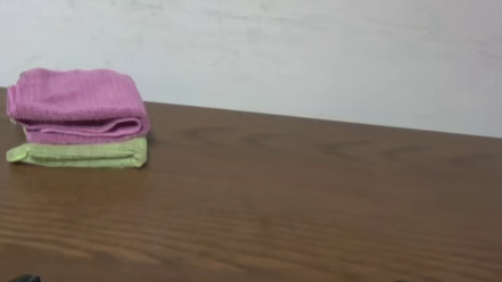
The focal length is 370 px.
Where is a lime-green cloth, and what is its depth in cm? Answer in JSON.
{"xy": [120, 155], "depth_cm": 43.9}
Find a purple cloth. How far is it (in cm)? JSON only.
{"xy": [76, 107], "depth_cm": 42.9}
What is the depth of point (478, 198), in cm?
46.5
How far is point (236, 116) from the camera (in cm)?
60.8
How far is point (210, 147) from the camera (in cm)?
50.9
